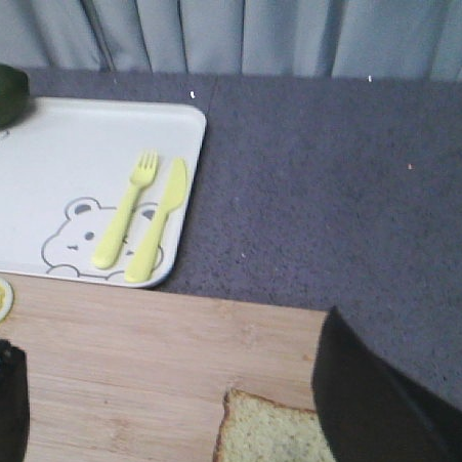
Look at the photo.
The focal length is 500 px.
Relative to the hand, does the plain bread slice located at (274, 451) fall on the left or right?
Right
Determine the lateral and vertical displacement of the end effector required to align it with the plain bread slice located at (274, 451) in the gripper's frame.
Right 0.068 meters, then down 0.167 meters
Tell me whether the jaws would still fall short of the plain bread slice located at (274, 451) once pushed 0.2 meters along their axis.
No
